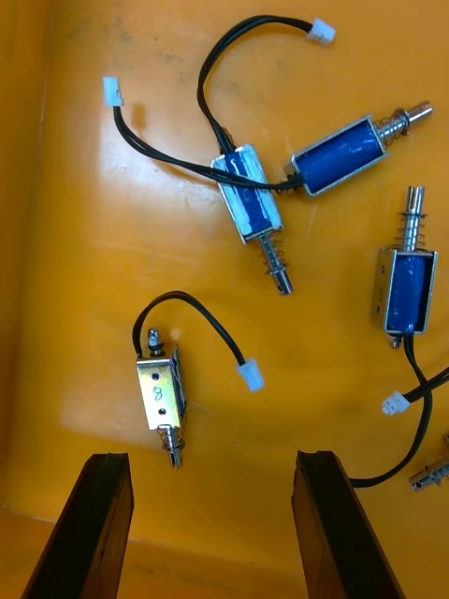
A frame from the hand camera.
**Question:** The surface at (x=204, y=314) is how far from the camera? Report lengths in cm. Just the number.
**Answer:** 14.2

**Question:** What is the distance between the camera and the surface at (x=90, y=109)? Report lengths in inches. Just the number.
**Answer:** 5.2

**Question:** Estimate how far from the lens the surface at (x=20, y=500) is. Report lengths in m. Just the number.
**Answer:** 0.170

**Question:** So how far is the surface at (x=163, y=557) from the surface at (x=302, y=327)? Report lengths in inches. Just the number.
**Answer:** 4.9

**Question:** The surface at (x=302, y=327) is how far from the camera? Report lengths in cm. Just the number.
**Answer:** 14.5

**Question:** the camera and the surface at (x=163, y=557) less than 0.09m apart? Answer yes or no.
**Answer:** no

